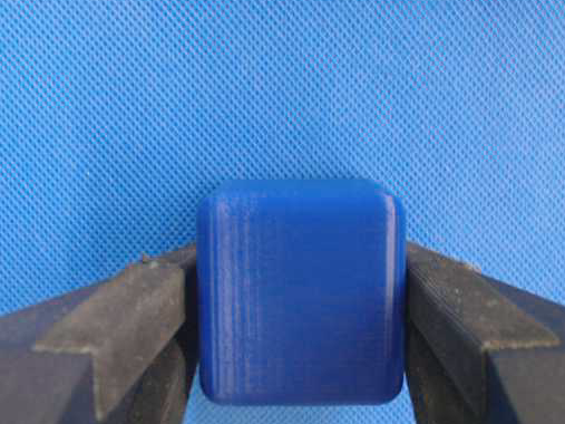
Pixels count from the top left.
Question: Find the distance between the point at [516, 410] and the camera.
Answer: 8.4 centimeters

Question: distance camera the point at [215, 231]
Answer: 12.8 centimeters

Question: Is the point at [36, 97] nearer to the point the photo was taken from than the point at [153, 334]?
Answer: No

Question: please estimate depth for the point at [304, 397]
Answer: 13.1 centimeters

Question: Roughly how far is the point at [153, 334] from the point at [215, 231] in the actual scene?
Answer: 2.2 centimeters

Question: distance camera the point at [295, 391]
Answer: 13.1 centimeters

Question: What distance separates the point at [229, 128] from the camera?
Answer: 16.7 centimeters

